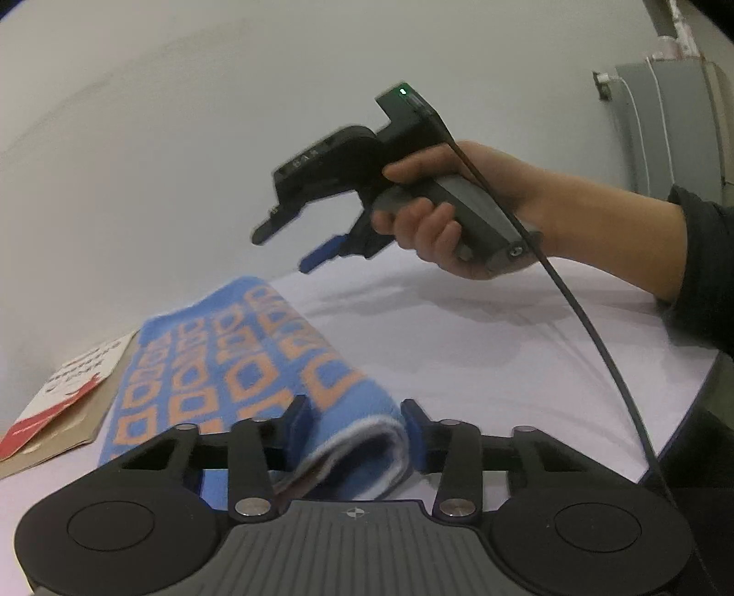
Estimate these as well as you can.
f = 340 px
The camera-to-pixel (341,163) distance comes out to 22.8 cm.
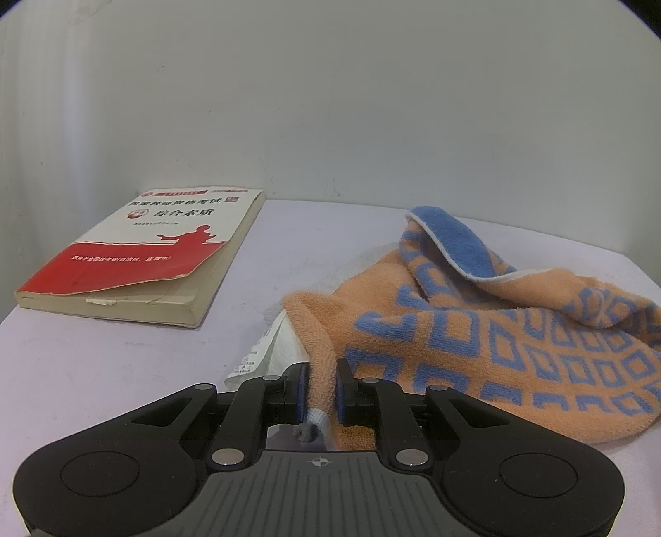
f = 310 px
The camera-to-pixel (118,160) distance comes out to 35.5 cm.
